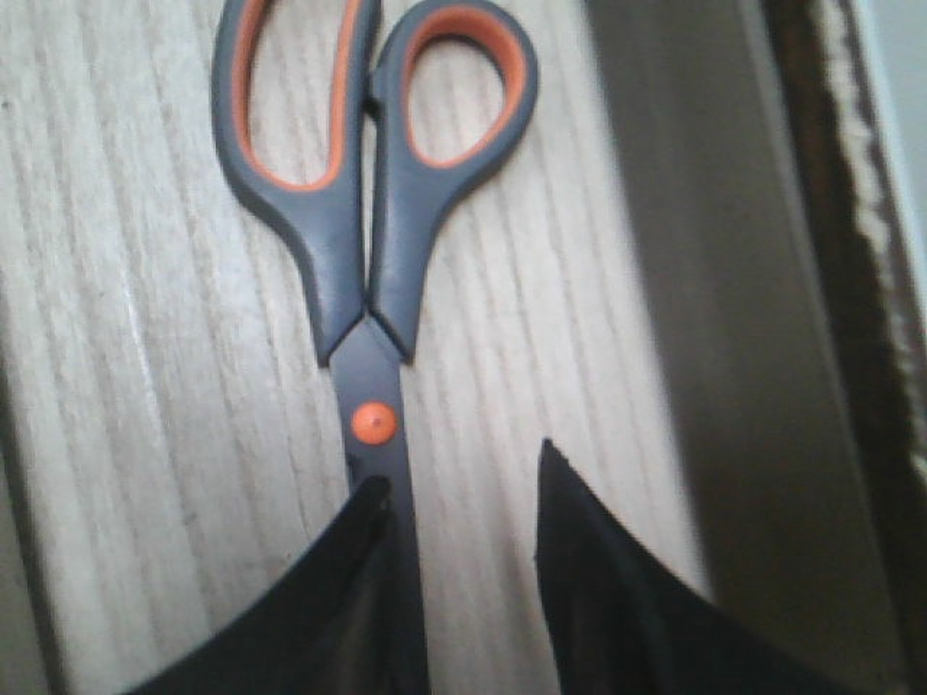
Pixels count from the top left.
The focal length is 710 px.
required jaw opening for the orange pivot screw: 0.4 in
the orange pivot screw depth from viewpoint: 6.4 in
